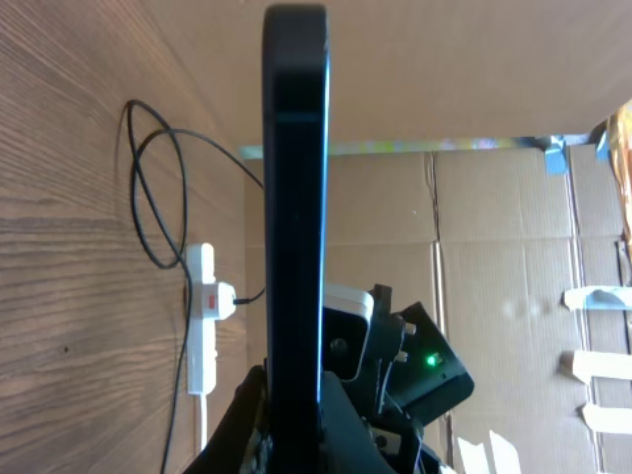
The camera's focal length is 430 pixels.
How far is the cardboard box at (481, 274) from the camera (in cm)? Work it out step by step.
True span ≈ 61.7 cm
Edges: (475, 151), (489, 431)
Span in the image = √((489 - 475)² + (431 - 151)²) = 280 px
Depth = focal length · true span / span in the image = 430 · 61.7 / 280 = 94.8 cm
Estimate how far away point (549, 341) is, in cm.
92.0
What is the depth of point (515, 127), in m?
0.888
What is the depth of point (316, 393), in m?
0.076
